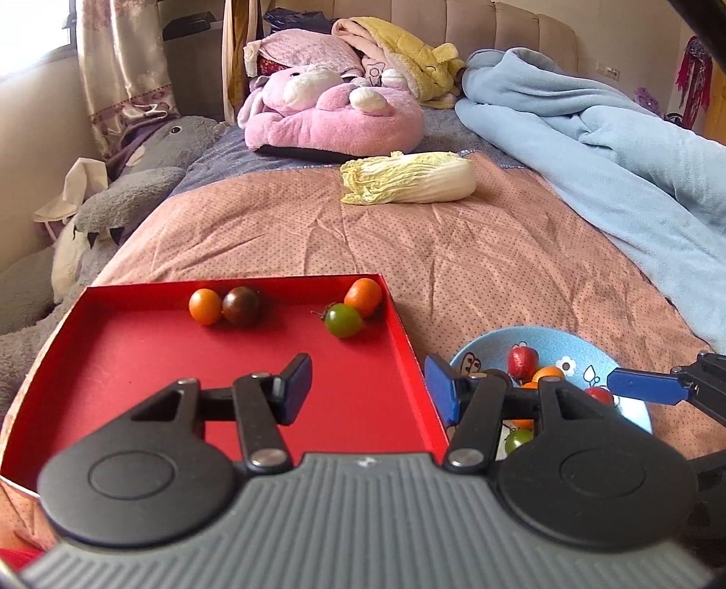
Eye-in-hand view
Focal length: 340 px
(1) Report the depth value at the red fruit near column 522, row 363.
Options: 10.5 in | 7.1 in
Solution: 10.5 in
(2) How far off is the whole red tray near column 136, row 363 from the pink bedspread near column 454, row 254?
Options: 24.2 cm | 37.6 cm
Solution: 37.6 cm
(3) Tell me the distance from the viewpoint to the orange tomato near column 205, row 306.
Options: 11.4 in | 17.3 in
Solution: 11.4 in
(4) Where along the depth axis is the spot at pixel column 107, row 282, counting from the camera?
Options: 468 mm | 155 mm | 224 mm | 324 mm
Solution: 324 mm
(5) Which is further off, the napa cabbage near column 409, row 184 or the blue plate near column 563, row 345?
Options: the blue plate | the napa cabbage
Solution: the napa cabbage
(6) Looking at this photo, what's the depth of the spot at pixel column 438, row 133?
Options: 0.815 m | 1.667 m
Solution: 0.815 m
